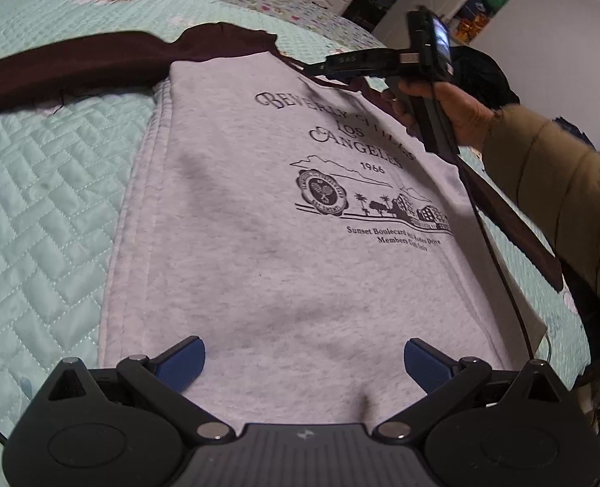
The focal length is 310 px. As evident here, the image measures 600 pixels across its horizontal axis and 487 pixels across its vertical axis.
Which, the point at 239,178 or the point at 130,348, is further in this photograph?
the point at 239,178

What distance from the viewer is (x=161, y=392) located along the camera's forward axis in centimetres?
7.2

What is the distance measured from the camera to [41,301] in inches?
4.20

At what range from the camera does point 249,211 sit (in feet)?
0.65

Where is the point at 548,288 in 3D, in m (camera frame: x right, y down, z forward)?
(0.515, 0.081, 0.480)

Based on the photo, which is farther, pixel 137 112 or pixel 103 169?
pixel 137 112

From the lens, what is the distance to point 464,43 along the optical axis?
198.3 cm

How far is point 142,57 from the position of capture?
0.759 ft

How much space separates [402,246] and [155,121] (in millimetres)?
227

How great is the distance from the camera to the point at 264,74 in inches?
13.19

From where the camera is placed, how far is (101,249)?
0.14 meters

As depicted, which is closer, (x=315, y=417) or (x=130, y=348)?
(x=130, y=348)

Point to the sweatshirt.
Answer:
(284, 247)

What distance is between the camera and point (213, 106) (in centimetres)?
24.2

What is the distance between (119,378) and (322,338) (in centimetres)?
11.5

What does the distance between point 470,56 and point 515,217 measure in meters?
1.66

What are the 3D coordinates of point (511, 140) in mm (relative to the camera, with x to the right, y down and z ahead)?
(226, -117, 261)

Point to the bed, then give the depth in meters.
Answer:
(44, 197), 0.135 meters

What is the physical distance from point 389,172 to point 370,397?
0.24 m
